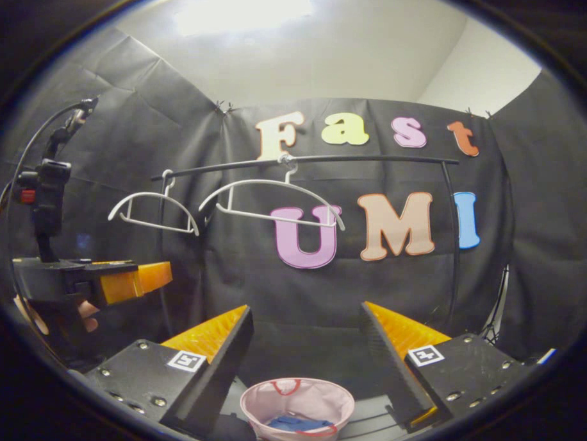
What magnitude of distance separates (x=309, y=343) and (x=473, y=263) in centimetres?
91.6

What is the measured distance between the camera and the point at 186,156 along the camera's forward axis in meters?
0.76

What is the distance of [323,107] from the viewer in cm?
102.9

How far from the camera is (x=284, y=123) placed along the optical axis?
3.282ft

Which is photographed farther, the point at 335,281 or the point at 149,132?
the point at 335,281

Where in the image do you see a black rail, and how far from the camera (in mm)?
(334, 158), 511 mm

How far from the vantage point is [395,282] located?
76.8 centimetres

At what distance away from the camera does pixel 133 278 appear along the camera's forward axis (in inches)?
9.79

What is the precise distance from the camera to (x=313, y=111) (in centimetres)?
102.4

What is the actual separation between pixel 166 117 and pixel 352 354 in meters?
1.42

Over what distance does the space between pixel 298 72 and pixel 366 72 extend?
0.66 m

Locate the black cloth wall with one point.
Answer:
(532, 211)

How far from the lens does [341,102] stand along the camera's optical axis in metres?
1.03

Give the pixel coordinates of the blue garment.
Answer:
(295,423)

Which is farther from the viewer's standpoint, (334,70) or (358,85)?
(358,85)

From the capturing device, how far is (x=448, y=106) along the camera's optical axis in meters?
1.09

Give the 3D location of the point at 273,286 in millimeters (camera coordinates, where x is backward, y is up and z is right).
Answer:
(-851, -327, -90)

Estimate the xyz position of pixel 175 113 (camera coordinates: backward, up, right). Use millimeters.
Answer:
(-678, 531, -526)

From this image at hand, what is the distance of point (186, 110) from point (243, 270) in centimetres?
90.4

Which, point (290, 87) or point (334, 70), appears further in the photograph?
point (290, 87)
